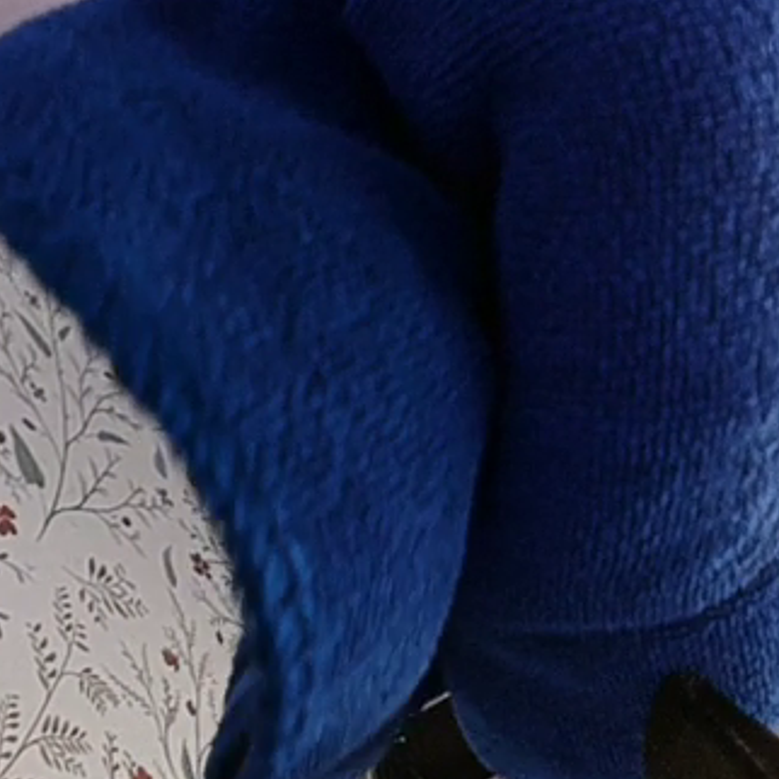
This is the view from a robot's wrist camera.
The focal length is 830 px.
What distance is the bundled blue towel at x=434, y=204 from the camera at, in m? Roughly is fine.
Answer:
0.08
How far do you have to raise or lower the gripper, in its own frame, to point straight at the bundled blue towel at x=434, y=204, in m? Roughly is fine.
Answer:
up by 0.06
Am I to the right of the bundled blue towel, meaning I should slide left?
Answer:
no
